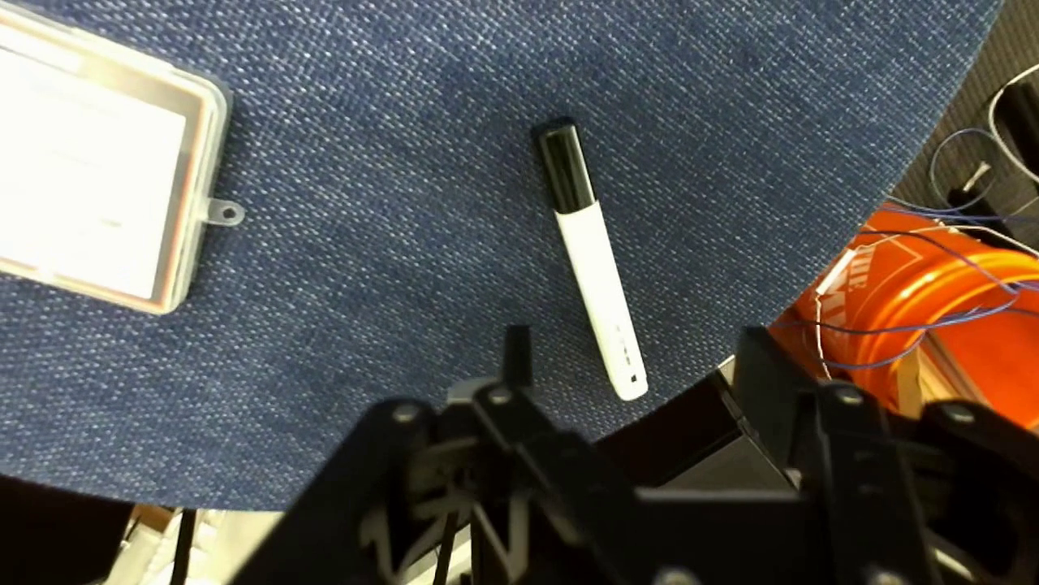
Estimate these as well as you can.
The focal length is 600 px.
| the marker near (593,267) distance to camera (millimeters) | 258 |
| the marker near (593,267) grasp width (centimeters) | 2 |
